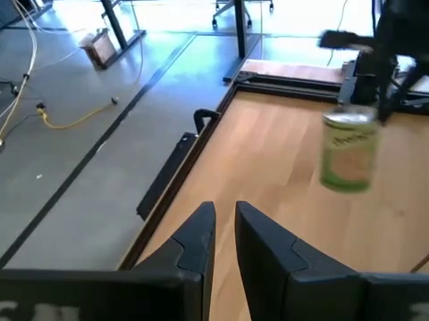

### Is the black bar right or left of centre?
Left.

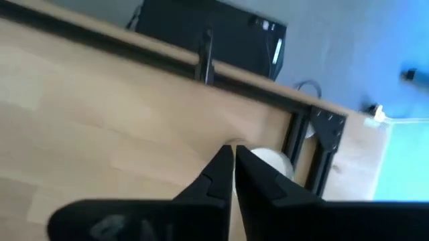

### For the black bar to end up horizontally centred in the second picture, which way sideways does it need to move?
Left.

